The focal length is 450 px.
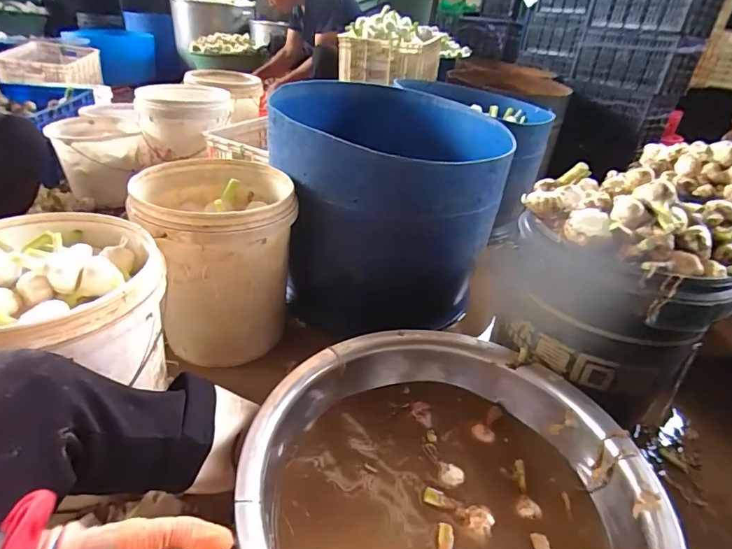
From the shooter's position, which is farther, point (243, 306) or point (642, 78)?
point (642, 78)

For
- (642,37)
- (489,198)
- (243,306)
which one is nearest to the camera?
(243,306)

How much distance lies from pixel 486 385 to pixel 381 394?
0.20 m

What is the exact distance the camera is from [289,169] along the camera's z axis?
100.1cm

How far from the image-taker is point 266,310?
977 millimetres

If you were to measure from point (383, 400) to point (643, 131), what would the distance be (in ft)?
7.09

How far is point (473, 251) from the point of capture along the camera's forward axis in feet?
3.57

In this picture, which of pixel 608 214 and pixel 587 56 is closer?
pixel 608 214

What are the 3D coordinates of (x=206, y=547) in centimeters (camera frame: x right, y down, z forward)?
(-12.5, 21.4, 35.4)

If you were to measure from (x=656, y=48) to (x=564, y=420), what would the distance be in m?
2.08

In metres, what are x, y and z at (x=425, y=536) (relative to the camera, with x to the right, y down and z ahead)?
(0.084, 0.367, 0.631)

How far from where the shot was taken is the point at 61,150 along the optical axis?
57.53 inches

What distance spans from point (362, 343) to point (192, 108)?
3.672ft

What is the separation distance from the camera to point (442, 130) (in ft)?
4.79

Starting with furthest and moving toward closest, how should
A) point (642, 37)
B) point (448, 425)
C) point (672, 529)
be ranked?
point (642, 37), point (448, 425), point (672, 529)

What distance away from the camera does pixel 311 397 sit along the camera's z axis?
0.74 meters

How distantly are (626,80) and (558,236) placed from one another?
192.7 centimetres

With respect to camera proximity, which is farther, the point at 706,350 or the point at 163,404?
the point at 706,350

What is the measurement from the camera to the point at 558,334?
0.81 metres

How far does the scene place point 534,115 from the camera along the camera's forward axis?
177.3 cm

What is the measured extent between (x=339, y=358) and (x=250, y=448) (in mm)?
233

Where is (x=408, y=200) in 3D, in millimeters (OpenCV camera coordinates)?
(90, -159, 948)

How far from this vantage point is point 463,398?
852mm
